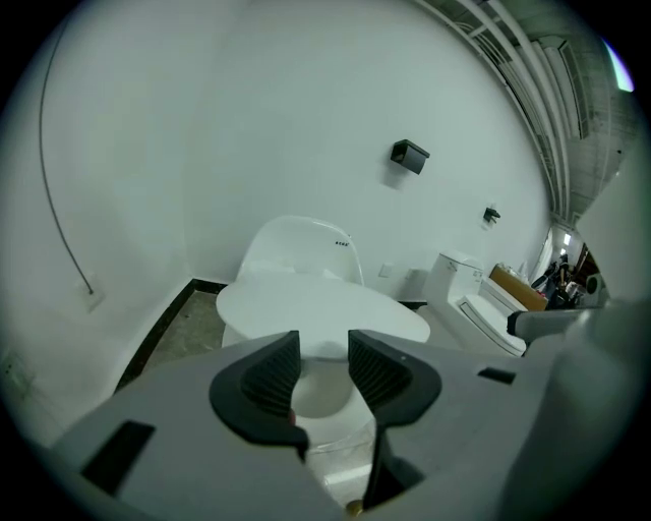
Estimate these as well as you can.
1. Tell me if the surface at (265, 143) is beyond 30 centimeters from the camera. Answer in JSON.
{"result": true}
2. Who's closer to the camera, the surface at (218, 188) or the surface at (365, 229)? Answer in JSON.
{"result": "surface at (218, 188)"}
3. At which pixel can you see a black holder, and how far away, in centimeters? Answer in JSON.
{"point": [408, 155], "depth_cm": 62.6}
